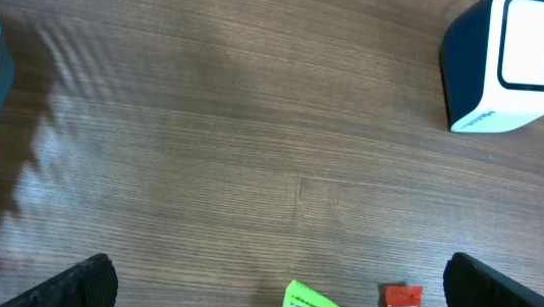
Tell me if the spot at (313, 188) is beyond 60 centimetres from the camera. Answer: No
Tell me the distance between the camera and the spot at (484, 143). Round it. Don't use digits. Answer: Thirty-five centimetres
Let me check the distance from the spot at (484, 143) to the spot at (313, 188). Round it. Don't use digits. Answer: Twenty-one centimetres
